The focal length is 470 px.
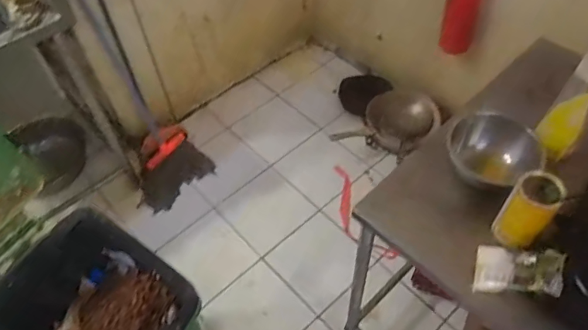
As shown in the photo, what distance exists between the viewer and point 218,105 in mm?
2248

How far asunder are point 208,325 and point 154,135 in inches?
33.50

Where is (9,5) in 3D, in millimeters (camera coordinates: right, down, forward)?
(-818, -459, 1350)

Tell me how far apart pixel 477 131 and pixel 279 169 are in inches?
45.28

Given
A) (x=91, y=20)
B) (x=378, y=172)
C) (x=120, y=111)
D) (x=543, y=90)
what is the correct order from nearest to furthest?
(x=543, y=90) → (x=91, y=20) → (x=120, y=111) → (x=378, y=172)

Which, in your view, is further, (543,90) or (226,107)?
(226,107)

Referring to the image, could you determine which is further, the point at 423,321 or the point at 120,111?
the point at 120,111

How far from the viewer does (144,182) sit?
1962 millimetres

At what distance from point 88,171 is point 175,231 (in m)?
0.43

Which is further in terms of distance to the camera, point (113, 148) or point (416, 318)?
point (113, 148)

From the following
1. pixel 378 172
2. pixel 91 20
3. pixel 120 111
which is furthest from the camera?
pixel 378 172

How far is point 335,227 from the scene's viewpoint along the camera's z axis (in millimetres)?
1875

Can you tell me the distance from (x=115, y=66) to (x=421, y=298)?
1398 mm

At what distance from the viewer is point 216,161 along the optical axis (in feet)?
6.95

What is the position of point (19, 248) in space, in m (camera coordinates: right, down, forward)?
(-0.667, 0.202, 1.138)

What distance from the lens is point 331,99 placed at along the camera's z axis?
2.34m

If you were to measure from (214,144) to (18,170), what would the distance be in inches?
41.49

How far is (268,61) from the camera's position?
2.44m

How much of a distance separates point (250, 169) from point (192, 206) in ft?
1.01

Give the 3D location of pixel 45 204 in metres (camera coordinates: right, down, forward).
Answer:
(-1.013, 0.161, 1.916)

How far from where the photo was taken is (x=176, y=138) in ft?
6.85

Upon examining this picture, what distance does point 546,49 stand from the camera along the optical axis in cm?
110.7

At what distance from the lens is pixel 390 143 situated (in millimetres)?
2019
